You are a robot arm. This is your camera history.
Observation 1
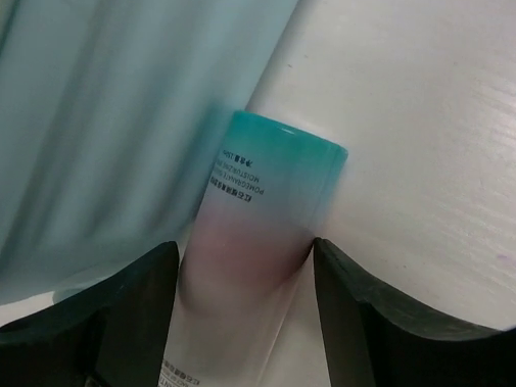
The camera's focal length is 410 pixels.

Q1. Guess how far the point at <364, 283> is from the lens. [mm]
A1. 100

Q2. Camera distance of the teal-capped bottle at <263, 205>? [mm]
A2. 130

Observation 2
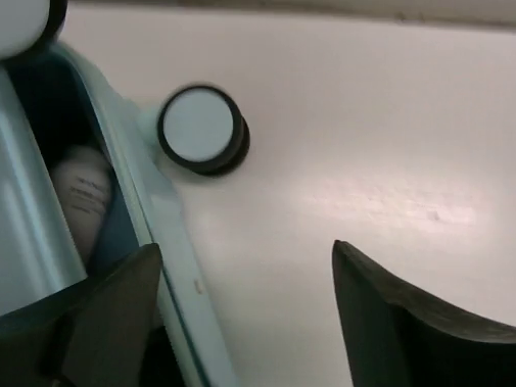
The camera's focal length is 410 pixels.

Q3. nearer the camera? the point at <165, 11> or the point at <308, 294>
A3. point at <308, 294>

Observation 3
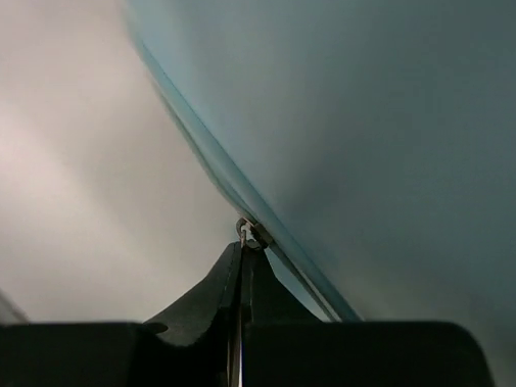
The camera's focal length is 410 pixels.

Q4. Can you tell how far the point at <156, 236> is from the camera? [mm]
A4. 262

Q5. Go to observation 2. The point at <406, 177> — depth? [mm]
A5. 294

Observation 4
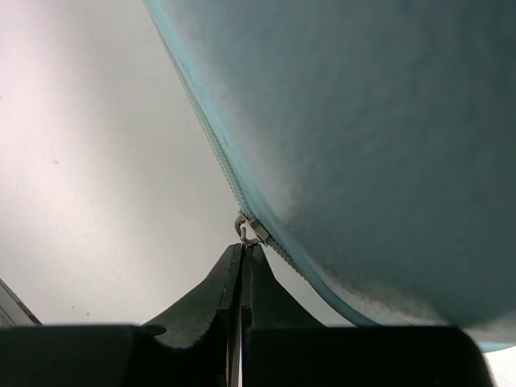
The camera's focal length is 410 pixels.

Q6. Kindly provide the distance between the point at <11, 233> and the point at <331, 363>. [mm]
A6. 336

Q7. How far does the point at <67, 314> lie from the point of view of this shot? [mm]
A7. 274

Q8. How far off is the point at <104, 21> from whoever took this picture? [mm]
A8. 343

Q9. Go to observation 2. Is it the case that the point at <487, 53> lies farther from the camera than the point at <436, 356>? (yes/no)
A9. yes

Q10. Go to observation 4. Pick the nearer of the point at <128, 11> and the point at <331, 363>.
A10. point at <331, 363>

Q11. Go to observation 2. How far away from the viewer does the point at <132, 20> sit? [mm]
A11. 339

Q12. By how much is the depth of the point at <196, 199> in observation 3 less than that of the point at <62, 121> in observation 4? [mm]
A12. 60

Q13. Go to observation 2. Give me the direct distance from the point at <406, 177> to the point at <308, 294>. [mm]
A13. 111

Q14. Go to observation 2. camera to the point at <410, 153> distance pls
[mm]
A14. 296

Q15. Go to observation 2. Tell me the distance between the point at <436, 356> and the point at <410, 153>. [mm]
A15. 256

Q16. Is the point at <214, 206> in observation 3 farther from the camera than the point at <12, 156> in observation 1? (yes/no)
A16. yes

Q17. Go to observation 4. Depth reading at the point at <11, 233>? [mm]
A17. 305

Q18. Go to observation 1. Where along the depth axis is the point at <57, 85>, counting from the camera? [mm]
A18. 85

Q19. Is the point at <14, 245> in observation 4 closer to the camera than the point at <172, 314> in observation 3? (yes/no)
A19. no

